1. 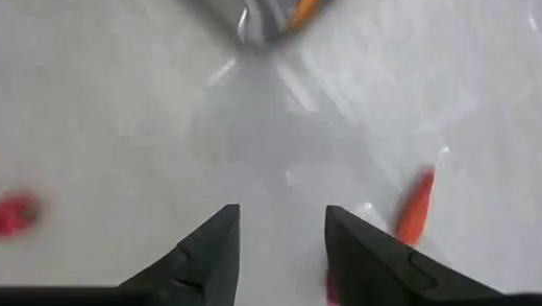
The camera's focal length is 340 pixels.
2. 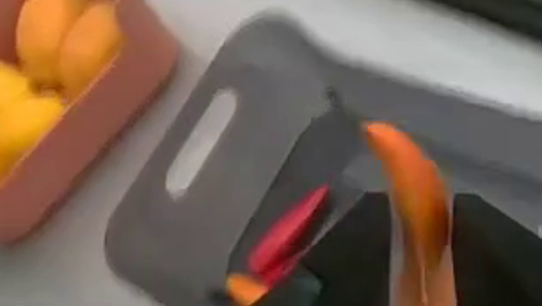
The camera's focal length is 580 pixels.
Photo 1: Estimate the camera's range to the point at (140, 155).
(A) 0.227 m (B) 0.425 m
(A)
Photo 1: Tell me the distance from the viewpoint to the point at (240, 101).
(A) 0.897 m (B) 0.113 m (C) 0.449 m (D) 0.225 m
(D)
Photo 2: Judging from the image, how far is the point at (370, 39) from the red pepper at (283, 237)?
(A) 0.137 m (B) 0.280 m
(A)
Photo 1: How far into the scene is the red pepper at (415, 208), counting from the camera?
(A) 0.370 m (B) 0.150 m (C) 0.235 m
(C)
